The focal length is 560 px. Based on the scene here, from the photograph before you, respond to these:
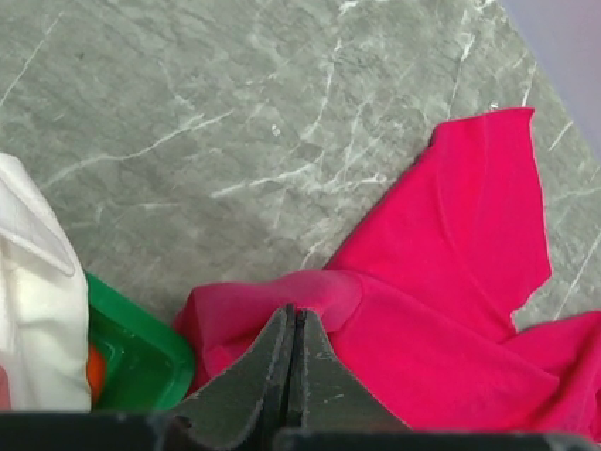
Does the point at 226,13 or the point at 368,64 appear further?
the point at 368,64

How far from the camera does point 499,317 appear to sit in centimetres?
51.7

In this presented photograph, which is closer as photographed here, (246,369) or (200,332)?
(246,369)

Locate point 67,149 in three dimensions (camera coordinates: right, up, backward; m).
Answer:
(-0.124, 0.040, -0.299)

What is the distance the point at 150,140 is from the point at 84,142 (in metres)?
0.037

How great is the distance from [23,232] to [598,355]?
1.929 feet

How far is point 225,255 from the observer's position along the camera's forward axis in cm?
35.4

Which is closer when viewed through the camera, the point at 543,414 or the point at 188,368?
the point at 188,368

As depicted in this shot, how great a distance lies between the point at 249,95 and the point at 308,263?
122mm

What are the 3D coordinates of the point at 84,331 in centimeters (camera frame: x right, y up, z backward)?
(-9.6, -4.7, -24.5)

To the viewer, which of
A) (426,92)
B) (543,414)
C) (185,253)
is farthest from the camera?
(543,414)

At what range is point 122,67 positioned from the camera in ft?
1.044

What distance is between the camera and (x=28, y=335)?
239mm

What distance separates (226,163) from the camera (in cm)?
35.7

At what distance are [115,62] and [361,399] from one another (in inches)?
11.13

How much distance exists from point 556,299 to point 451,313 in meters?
0.188

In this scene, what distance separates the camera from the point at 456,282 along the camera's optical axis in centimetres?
48.3

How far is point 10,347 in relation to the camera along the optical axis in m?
0.212

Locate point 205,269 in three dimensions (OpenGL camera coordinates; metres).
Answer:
(-0.059, -0.028, -0.346)

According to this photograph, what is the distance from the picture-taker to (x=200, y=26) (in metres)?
0.347

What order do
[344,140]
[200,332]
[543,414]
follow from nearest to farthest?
1. [200,332]
2. [344,140]
3. [543,414]

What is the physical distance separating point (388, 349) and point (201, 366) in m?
0.194

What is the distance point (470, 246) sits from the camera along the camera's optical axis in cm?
49.8
